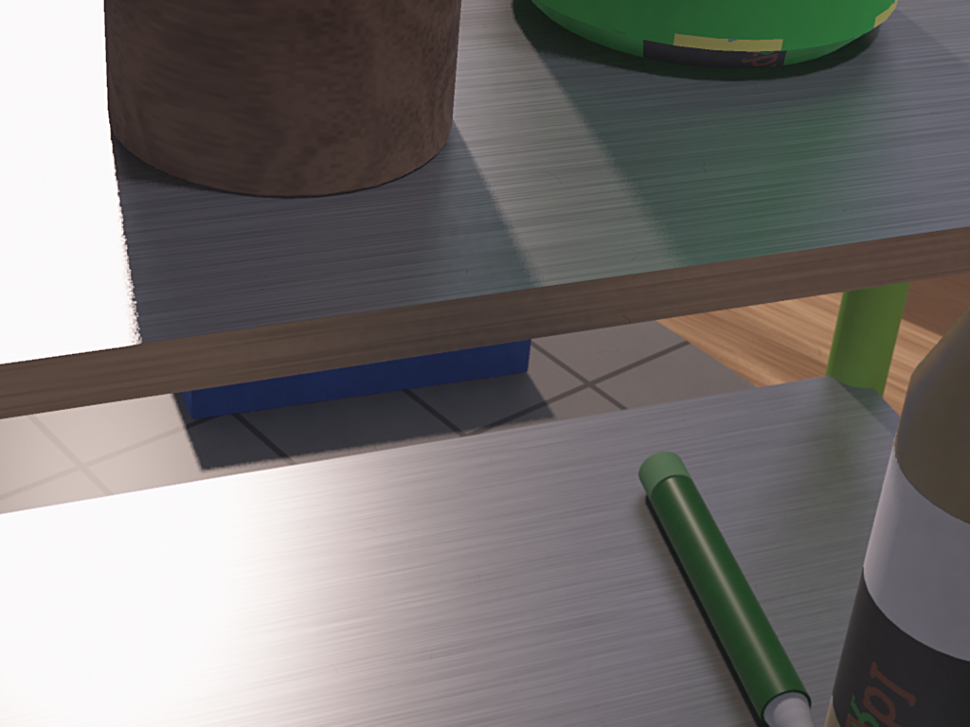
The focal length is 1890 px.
What is the depth value of the spot at (428, 559)?
Options: 499mm | 164mm | 870mm | 286mm
-> 499mm
how far behind the spot at (281, 234), depth-wise, is the spot at (625, 594)?
Options: 1846mm | 915mm | 454mm | 225mm
-> 225mm
In terms of distance from the camera, does the spot at (5, 536) exceed the spot at (703, 292)?
Options: No | Yes
-> Yes
What's the straight distance from the spot at (281, 234) over to the spot at (5, 536)?
Options: 155mm | 253mm
-> 253mm
distance from camera to the spot at (575, 125)?
Options: 498mm | 305mm
-> 305mm
If I drew a straight line from the spot at (625, 594) to the spot at (575, 125), how long would it be?
Options: 465mm | 214mm | 99mm | 1006mm
-> 214mm
Less than 700mm between the lens and the spot at (544, 189)?
Options: Yes | No
-> Yes
